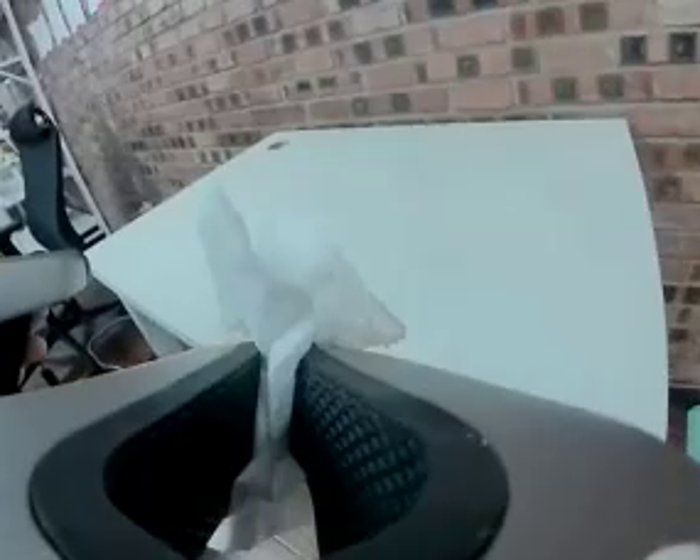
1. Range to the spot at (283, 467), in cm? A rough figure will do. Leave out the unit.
12
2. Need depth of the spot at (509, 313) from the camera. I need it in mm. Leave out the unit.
331
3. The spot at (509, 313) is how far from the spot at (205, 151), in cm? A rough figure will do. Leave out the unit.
113
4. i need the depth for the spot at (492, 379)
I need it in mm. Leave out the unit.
289
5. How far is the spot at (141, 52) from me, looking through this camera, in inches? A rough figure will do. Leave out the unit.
39
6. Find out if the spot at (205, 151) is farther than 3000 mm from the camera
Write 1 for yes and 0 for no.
0
